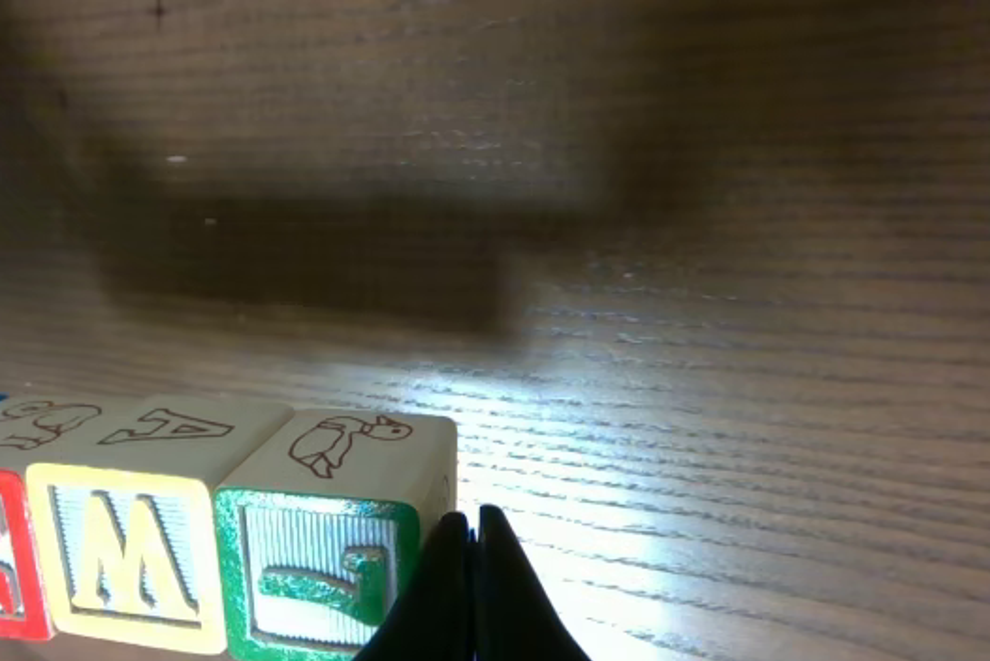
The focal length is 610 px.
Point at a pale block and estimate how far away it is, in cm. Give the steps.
Pixel: (334, 499)
Edges: (219, 535), (418, 545)
Size in the image = sqrt((418 - 219)**2 + (545 - 535)**2) = 199 px
True size ~ 2.8 cm
Distance = focal length * true size / size in the image = 610 * 2.8 / 199 = 8.6 cm
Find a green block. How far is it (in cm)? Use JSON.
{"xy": [317, 552], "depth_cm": 8.4}
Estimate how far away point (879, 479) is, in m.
0.13
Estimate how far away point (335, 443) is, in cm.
9.8
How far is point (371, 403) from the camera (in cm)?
16.0
